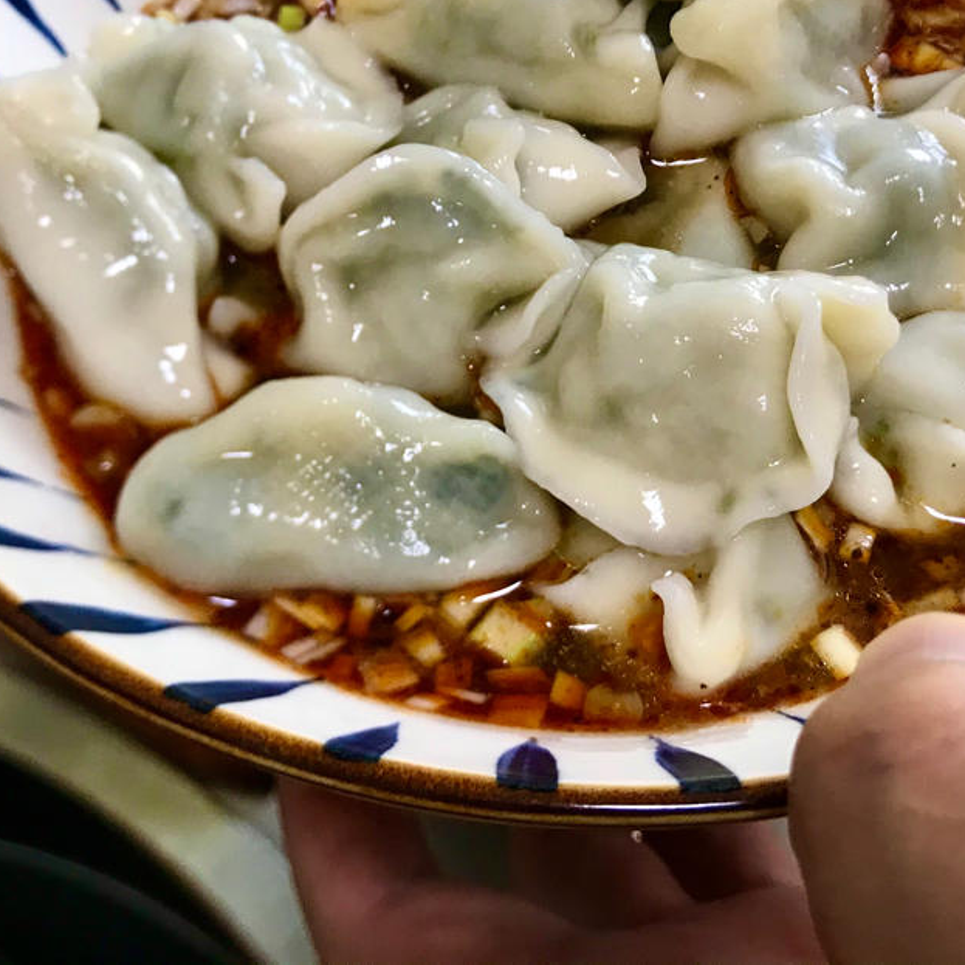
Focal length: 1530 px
Q: I'm wondering whether the dumpling near <332, 497> is less wide than 10 mm. Yes or no?
A: No.
Q: The dumpling near <332, 497>: how long? Tell me briefly.
A: Roughly 57 mm at its longest.
Q: Let me know the depth of the dumpling near <332, 497>. Answer in a sentence.
A: It's about 202 mm away.
